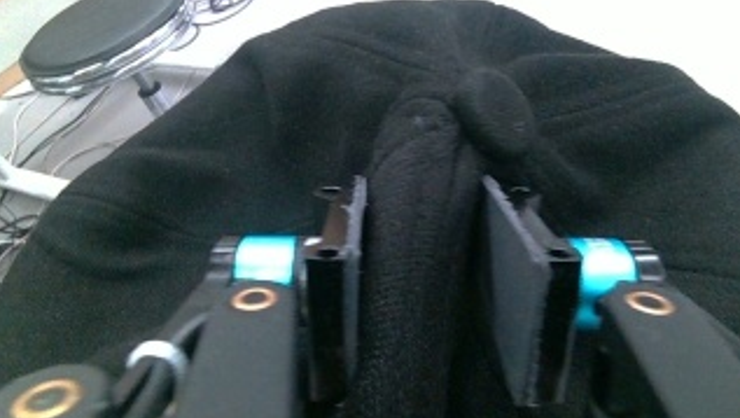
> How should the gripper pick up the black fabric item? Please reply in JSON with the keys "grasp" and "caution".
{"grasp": "Close the jaws gently on the raised fold of fabric between them, then lift slowly", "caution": "The cloth is soft and floppy, so avoid dragging or snagging it"}
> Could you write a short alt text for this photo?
Open gripper jaws on either side of a fold in black cloth.
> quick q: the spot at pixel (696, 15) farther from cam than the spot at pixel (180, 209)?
Yes
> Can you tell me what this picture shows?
A two-jawed gripper with bright blue parts is positioned around a raised fold of a black fabric item on a white surface, with a round black stool and some cables in the background.
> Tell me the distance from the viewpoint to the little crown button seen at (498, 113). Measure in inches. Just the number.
4.9
